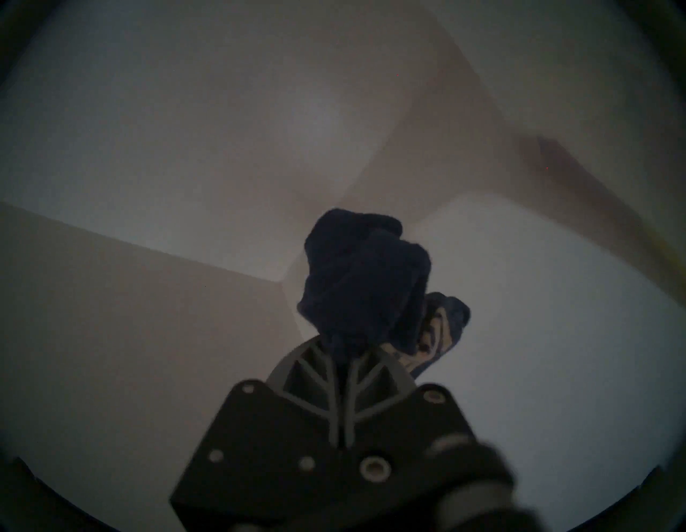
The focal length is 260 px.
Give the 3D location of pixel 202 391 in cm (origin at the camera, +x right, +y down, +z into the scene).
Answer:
(-14.6, 13.4, 25.6)

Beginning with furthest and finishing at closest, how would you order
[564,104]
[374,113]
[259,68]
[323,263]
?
1. [374,113]
2. [259,68]
3. [564,104]
4. [323,263]

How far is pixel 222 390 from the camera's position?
271mm

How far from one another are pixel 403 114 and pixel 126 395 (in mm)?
497

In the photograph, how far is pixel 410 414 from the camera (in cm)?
6.5

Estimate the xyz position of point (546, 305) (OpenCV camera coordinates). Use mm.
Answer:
(189, 37, 218)

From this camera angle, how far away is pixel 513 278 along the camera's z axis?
0.800 feet

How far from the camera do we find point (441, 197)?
0.319m

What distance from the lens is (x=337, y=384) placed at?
85 mm

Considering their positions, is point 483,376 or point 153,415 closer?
point 153,415

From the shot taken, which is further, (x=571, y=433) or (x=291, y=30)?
(x=291, y=30)

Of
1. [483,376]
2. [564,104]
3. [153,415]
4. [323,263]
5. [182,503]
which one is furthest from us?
[483,376]

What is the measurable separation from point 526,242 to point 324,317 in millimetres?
242

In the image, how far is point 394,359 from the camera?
0.300 feet

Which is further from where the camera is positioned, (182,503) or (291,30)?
(291,30)

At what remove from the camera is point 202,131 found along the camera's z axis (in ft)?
0.934

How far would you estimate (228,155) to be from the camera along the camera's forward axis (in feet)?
1.039

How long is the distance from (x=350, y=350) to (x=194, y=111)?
12.50 inches

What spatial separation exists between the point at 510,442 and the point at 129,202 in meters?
0.495

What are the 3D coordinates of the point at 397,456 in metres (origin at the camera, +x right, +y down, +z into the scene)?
(0.012, 0.042, 0.053)

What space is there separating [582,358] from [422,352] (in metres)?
0.189

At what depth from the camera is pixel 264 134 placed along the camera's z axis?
1.050 ft

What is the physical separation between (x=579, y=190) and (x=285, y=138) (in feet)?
1.119
